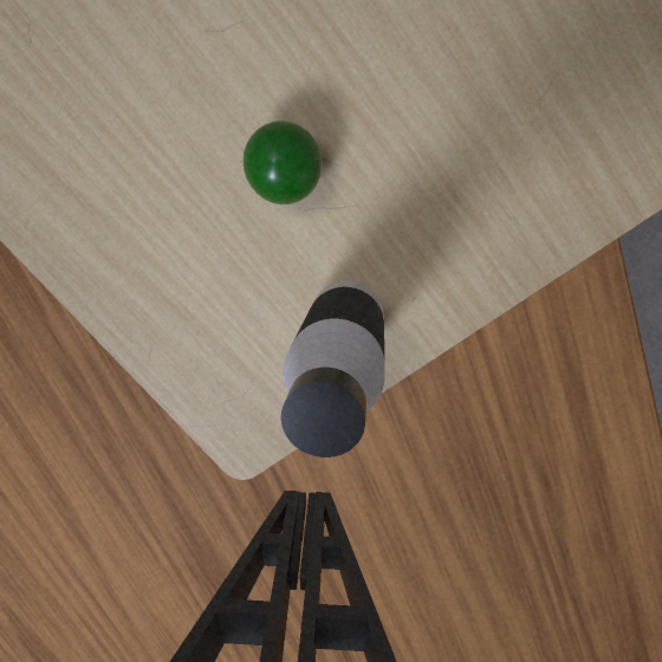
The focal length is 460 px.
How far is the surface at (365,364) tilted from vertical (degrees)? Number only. 20
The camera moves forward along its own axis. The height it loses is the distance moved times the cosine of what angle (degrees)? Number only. 20
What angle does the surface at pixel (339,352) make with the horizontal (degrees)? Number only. 70
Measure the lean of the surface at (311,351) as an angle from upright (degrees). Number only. 20
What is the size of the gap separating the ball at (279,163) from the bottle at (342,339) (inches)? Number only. 2.0
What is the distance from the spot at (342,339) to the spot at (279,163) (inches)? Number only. 3.6
